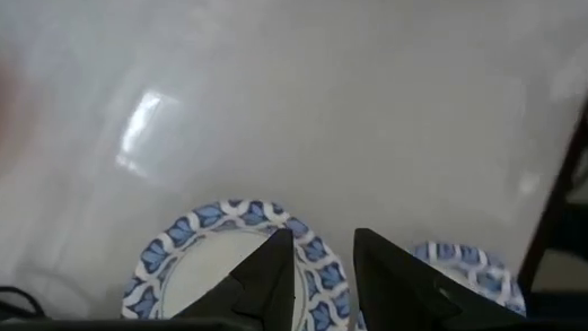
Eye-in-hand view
The offset in depth of point 373,163 relative to point 33,112 is 0.09 m.
Seen from the camera, point 468,9 lies at a depth of 0.43 m.
In the depth comparison of point 198,67 and point 484,219, the closer one is point 198,67.
Between point 393,278 and point 228,225, the nearer to the camera turns out to be point 393,278.
